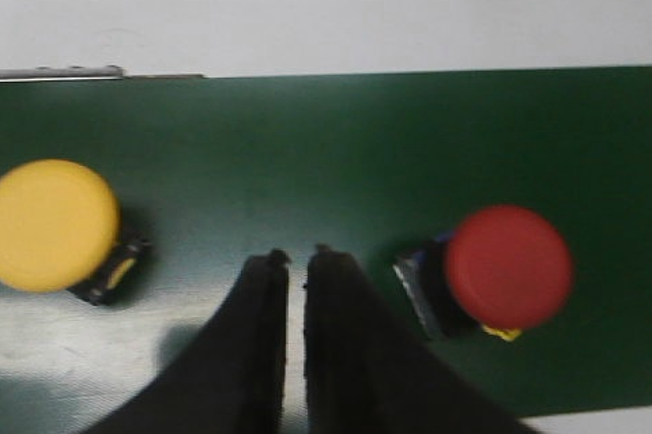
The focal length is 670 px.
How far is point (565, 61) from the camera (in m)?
0.381
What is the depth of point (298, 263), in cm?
26.9
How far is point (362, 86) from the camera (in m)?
0.290
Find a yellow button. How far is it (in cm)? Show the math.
Pixel: (46, 219)
Edge pixels: (46, 159), (46, 291)
Size in pixels = 291 - 159 = 132 px
Actual size ≈ 4.3 cm
Depth = focal length * actual size / size in pixels = 670 * 4.3 / 132 = 21.8 cm
